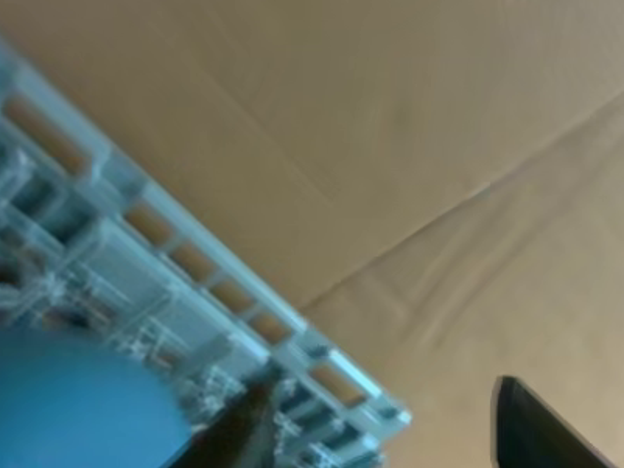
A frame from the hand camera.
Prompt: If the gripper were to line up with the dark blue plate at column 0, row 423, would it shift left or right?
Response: Left.

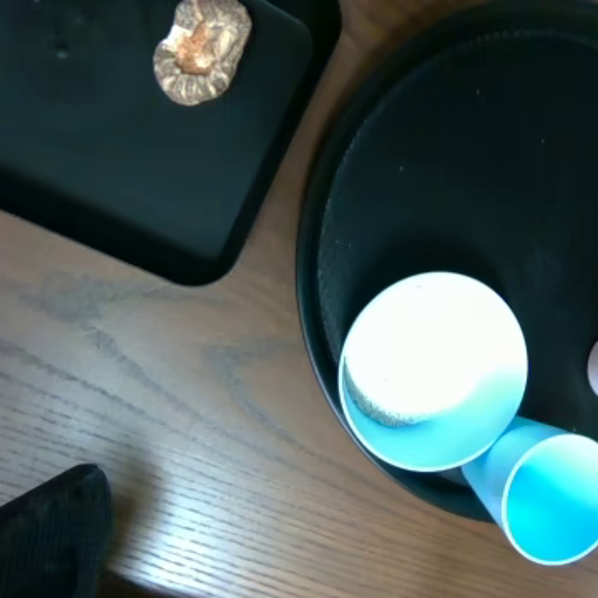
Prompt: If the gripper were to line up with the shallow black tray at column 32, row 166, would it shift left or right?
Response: Left.

